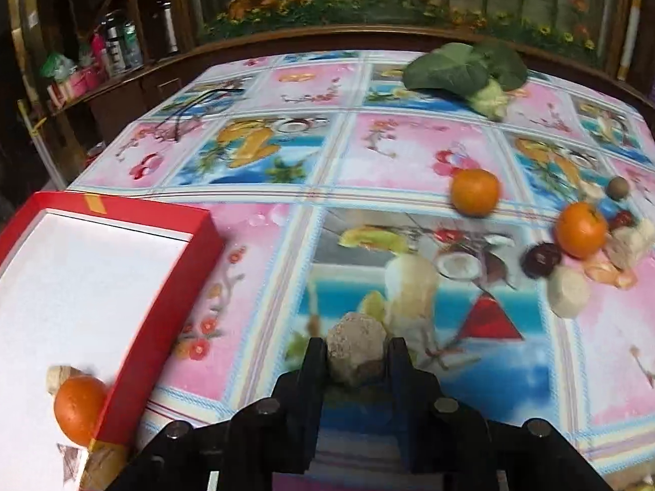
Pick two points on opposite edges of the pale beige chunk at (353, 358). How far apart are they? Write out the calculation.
True span ≈ 2.9 cm
Edges: (348, 386), (363, 313)
Span in pixels = √((363 − 348)² + (386 − 313)²) = 75 px
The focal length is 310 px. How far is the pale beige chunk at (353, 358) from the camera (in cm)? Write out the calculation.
Depth = focal length × true span / span in pixels = 310 × 2.9 / 75 = 12.0 cm
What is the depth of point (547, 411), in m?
0.11
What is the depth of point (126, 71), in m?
0.95
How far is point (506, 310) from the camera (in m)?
0.14
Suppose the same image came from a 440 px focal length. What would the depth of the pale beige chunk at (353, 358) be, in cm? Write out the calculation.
Depth = focal length × true span / span in pixels = 440 × 2.9 / 75 = 17.0 cm
